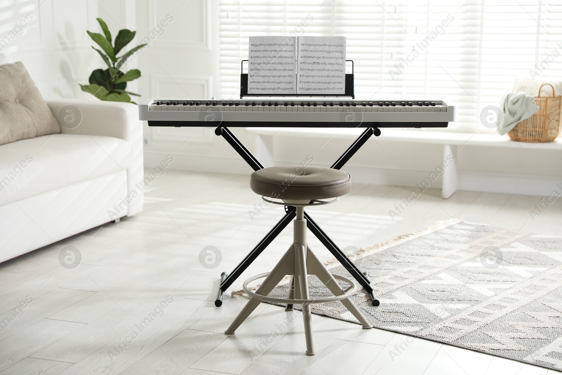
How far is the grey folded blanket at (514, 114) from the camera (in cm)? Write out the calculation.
Endpoints: (498, 133), (538, 105)
Real span ≈ 33.5 cm
Apparent span = √((538 − 498)² + (133 − 105)²) = 49 px
Focal length ≈ 570 px
Depth = focal length × real span ÷ apparent span = 570 × 33.5 ÷ 49 = 389.7 cm
